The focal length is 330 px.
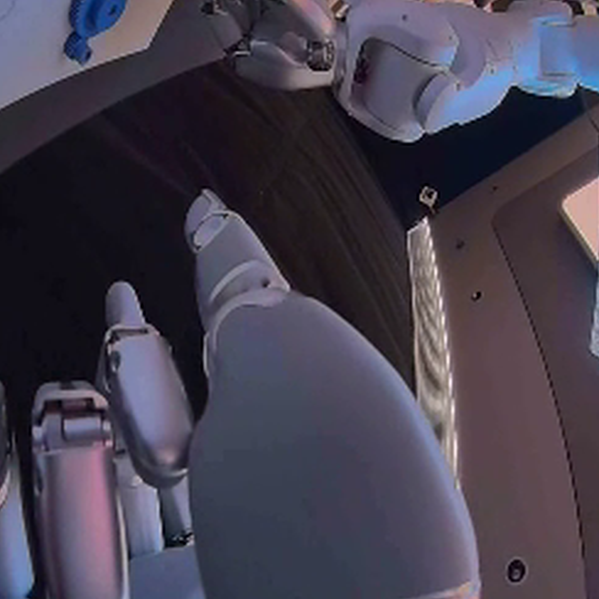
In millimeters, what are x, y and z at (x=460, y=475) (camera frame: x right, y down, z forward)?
(730, 577, 1307)

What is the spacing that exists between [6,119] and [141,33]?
0.181 meters

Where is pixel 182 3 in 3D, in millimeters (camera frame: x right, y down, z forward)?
(-142, -344, 387)

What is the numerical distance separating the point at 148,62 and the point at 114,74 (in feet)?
0.277

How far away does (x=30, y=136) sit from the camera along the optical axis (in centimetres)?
26.7

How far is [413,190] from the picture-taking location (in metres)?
2.796

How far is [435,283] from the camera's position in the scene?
2.281 meters

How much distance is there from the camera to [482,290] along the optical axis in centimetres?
192.9

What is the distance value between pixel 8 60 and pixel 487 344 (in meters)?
1.961

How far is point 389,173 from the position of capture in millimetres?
2760

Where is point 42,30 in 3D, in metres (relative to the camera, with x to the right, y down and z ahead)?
(-0.181, -0.178, 0.174)

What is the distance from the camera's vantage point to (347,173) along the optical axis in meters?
2.172

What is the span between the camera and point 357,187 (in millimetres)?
2225

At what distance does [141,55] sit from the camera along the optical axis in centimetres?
39.1

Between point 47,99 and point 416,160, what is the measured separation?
9.316 ft

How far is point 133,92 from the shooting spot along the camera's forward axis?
17.90 inches
